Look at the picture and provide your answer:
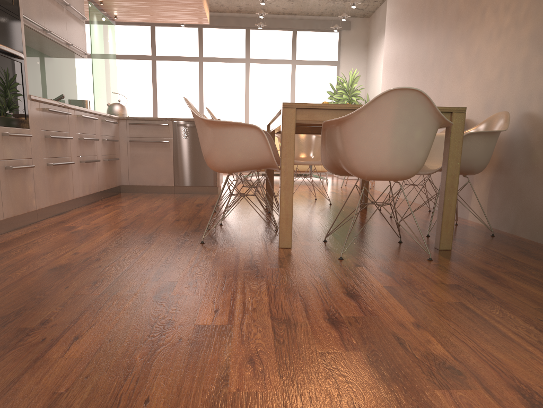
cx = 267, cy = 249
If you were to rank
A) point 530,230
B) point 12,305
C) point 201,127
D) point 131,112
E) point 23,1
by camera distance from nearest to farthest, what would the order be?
1. point 12,305
2. point 201,127
3. point 530,230
4. point 23,1
5. point 131,112

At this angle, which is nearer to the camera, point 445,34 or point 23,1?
point 23,1

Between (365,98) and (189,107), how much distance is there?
857 cm

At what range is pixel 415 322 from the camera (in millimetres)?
1581

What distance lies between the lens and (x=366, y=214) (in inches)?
168

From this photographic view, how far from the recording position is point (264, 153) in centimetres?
271

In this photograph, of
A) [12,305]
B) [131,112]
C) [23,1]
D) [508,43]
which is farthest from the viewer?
[131,112]

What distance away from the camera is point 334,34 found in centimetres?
1025

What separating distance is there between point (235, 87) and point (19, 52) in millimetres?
7750

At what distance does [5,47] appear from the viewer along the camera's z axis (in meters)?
2.88

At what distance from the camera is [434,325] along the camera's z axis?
156 cm

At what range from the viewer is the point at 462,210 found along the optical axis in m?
4.16

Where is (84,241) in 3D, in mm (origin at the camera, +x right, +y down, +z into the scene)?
(-1093, -45, 2779)

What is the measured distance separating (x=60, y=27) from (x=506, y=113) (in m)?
4.13

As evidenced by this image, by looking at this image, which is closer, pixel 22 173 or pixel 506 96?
pixel 22 173

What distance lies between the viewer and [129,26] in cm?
1004

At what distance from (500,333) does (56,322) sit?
1430 millimetres

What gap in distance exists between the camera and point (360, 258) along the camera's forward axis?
2508 millimetres

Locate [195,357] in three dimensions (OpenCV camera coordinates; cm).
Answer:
(-20, 30, 128)

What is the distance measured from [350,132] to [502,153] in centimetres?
175

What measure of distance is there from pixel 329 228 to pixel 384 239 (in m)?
0.51

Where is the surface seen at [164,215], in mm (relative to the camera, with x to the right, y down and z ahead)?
(-871, -285, 3921)

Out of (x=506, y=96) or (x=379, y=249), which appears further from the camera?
(x=506, y=96)
